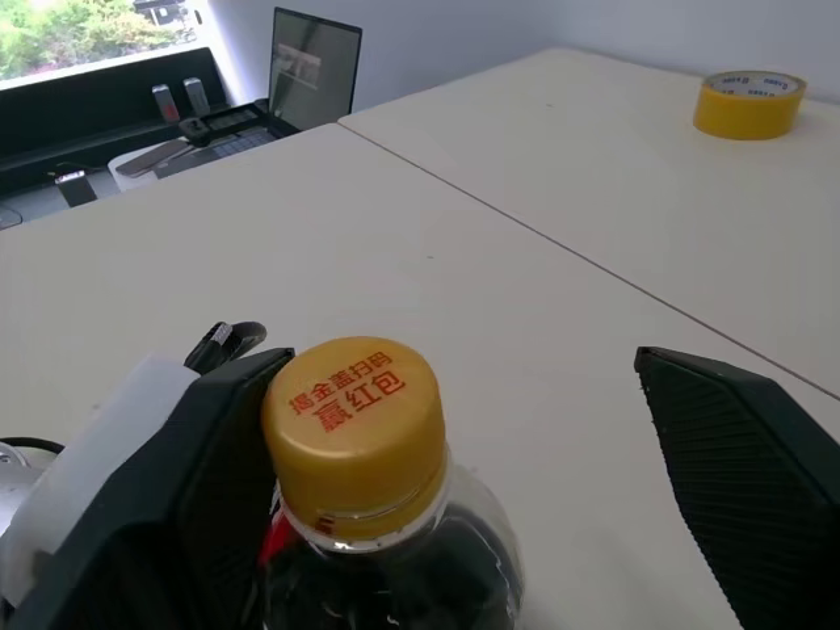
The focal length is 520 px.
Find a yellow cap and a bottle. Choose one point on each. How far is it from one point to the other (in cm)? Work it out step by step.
Yellow cap: pixel (355, 432), depth: about 7.4 cm
Bottle: pixel (398, 541), depth: about 8.6 cm
Offset across the image: about 2.2 cm
Depth offset = 8.6 - 7.4 = 1.2 cm
Straight-line distance = sqrt(offset across the image^2 + depth offset^2) = sqrt(2.2^2 + 1.2^2) = 2.5 cm
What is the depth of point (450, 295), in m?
0.367
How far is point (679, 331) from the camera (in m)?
0.316
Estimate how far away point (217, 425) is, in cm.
6.9
